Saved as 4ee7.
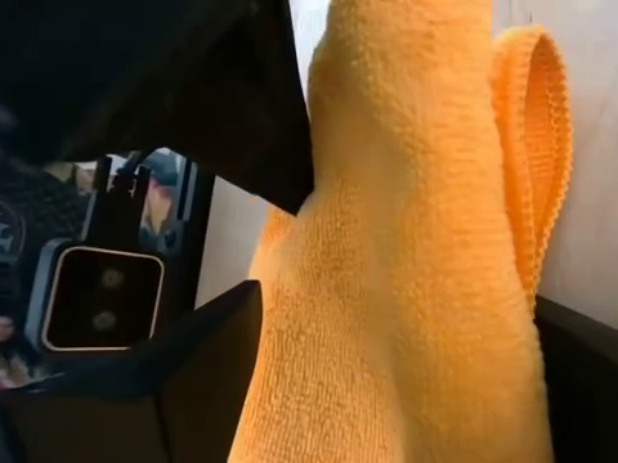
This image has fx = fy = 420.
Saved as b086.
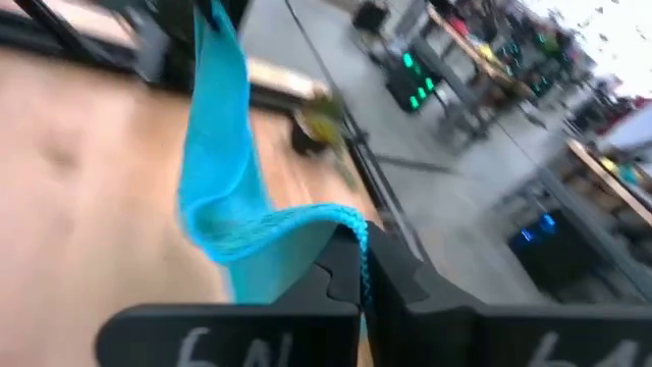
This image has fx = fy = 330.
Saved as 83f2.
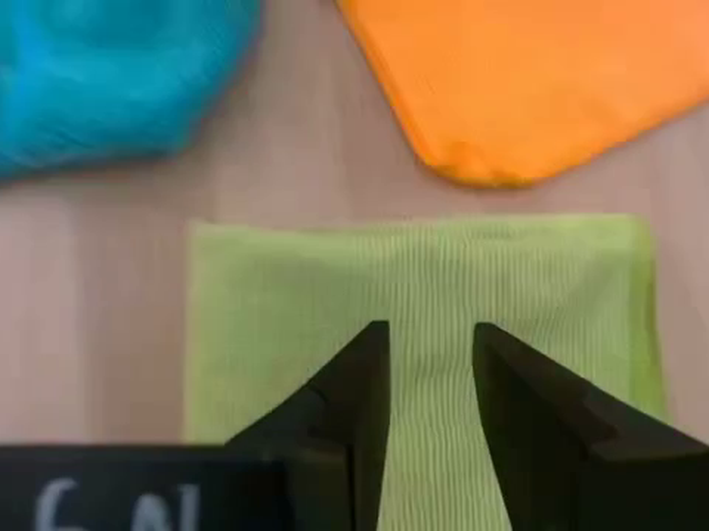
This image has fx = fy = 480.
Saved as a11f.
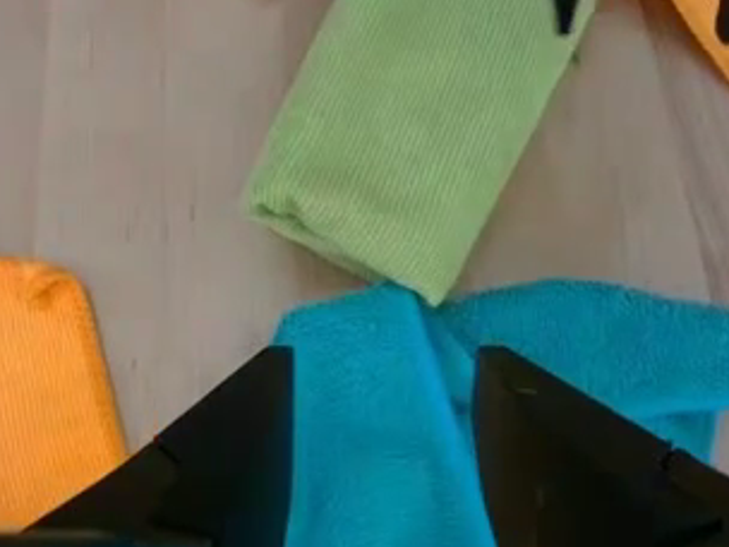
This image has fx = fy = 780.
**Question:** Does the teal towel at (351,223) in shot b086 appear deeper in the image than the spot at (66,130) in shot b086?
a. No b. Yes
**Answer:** a. No

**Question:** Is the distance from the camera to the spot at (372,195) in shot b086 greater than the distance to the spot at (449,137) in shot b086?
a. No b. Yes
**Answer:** a. No

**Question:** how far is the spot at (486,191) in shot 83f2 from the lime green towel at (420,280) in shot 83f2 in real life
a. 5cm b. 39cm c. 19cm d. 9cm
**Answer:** a. 5cm

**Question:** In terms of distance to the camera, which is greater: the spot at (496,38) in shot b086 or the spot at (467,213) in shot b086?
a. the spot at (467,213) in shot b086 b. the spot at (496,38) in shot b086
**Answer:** b. the spot at (496,38) in shot b086

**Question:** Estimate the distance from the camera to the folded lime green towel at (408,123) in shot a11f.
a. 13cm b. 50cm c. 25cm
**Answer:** c. 25cm

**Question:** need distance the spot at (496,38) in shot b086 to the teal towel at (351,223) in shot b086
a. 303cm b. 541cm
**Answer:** b. 541cm

